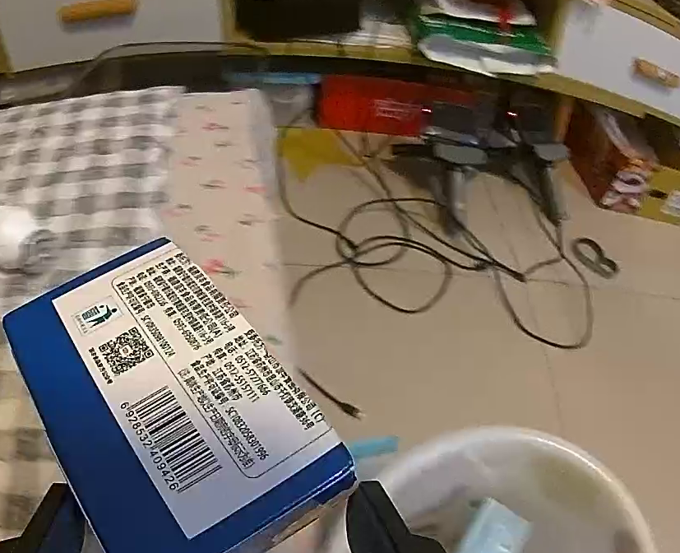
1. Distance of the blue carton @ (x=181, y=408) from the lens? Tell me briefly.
I'd say 104 millimeters.
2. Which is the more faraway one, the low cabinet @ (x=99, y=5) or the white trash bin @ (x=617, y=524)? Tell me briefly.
Looks like the low cabinet.
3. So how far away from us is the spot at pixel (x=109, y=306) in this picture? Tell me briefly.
It's roughly 121 millimeters from the lens.
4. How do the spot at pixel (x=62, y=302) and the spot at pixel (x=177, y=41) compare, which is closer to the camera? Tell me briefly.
The spot at pixel (x=62, y=302), it seems.
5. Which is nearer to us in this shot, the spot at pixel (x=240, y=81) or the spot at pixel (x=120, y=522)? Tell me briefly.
The spot at pixel (x=120, y=522).
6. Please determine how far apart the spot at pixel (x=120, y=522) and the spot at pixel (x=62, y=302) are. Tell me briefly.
Roughly 64 millimeters in a straight line.
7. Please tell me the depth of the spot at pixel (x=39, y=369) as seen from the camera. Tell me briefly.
Roughly 106 millimeters.
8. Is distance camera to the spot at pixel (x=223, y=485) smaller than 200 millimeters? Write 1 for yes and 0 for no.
1
